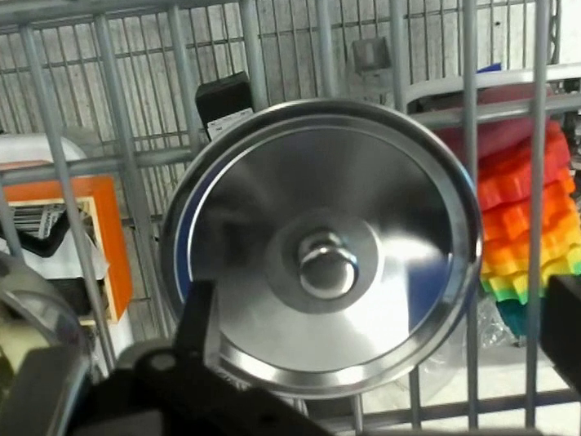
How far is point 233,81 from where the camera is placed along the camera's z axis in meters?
0.679

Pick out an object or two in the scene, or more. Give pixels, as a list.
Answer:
- round shiny metal lid [259, 300]

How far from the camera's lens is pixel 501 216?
544mm

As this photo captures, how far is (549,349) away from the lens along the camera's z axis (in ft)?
0.525

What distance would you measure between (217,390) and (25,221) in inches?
20.27

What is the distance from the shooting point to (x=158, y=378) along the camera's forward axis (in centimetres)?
11.2

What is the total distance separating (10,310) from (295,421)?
10.8cm

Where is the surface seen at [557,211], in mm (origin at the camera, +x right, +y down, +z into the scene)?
(244, -5, 554)

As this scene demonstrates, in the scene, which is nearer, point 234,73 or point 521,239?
point 521,239

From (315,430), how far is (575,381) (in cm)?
8.7

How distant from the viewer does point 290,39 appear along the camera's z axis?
0.763 meters

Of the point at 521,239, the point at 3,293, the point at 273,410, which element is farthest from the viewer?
the point at 521,239

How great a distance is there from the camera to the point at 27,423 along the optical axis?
0.096 m

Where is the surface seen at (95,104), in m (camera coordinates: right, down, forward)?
(-0.258, -0.150, 0.791)

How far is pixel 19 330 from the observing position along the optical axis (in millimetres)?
166

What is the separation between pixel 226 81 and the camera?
0.696 metres

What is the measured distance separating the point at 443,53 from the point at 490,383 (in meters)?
0.414

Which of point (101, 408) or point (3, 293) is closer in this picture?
point (101, 408)
